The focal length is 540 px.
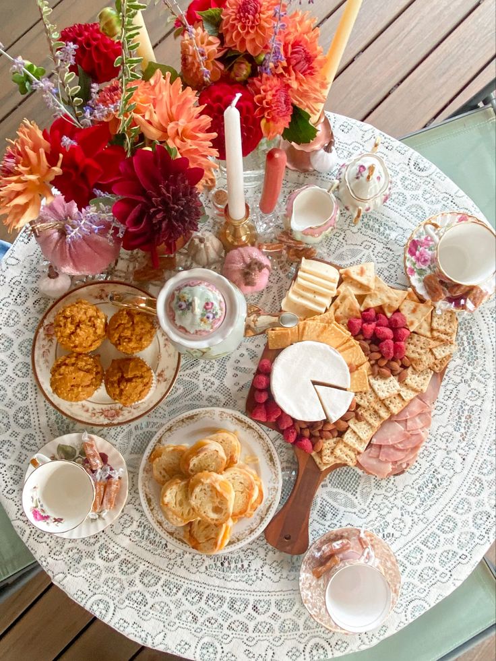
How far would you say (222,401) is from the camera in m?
1.11

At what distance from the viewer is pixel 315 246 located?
115 centimetres

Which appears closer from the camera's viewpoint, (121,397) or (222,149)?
(222,149)

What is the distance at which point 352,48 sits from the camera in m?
1.75

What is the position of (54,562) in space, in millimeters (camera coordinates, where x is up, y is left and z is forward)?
(-449, 373, 1034)

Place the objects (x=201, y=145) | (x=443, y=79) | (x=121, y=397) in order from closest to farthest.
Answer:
(x=201, y=145)
(x=121, y=397)
(x=443, y=79)

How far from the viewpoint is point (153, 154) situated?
2.38 ft

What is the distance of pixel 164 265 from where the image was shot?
3.57ft

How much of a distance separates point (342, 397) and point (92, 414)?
1.61 feet

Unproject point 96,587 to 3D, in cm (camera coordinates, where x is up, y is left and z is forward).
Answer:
(-49, 29, 103)

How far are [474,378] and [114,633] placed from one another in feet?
4.18

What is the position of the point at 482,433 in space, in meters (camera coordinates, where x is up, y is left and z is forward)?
(-0.21, -0.49, 1.11)

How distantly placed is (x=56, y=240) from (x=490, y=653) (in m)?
1.74

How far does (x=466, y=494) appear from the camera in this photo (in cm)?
108

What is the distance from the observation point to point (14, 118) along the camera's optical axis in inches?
72.0

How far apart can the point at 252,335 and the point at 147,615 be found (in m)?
0.57

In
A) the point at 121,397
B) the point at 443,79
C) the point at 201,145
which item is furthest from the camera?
the point at 443,79

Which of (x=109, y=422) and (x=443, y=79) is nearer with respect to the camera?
(x=109, y=422)

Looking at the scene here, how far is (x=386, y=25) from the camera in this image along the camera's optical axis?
176 centimetres

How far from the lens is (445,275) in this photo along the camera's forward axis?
1061 mm

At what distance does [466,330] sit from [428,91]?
1007mm

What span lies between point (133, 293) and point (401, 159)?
661 millimetres
